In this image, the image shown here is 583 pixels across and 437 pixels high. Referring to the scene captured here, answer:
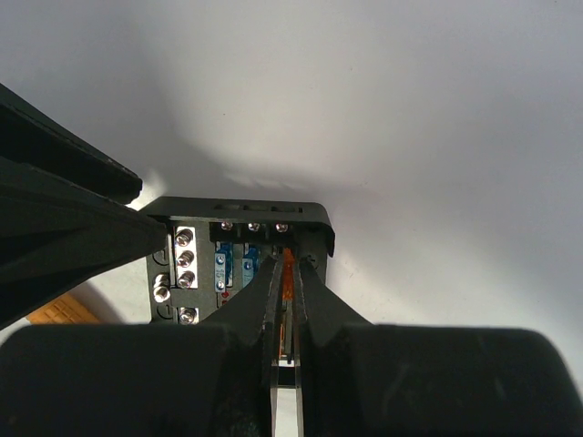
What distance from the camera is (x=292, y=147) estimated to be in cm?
17.2

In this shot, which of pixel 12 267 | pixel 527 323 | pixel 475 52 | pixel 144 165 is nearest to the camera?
pixel 12 267

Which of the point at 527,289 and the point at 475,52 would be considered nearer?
the point at 475,52

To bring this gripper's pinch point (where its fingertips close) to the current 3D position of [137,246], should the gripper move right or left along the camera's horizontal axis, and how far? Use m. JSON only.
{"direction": "left", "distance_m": 0.057}

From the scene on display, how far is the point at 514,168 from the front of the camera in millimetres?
173

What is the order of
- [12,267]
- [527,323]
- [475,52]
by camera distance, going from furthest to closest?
[527,323], [475,52], [12,267]

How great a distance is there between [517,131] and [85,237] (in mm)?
190

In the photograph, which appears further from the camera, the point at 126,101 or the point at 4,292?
the point at 126,101

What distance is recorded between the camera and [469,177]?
0.175 m

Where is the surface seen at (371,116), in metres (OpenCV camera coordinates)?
(0.036, -0.048, 0.167)

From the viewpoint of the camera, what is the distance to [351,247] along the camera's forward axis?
0.188 meters

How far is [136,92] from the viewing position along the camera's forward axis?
0.166 metres

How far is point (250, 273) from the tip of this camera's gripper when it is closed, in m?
0.027

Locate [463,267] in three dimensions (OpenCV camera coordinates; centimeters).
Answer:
(9.0, 2.5, 19.0)

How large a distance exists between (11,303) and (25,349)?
11.3cm

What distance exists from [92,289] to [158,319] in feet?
0.165

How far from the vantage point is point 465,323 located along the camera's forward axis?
0.202m

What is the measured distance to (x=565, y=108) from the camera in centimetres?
16.3

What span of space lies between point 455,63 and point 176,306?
0.172 meters

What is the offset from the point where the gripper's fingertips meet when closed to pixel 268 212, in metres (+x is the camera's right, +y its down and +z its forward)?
(-0.006, -0.022, 0.013)

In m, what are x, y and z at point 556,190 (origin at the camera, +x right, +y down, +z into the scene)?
(0.130, -0.015, 0.176)

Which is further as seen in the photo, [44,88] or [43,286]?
[44,88]

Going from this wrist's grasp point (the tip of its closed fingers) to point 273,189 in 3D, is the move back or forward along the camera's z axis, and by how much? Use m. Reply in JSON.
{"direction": "forward", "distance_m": 0.030}

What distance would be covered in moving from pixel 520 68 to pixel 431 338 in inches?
6.79

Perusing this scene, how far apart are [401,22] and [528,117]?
74mm

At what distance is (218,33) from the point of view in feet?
0.514

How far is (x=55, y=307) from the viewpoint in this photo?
0.181m
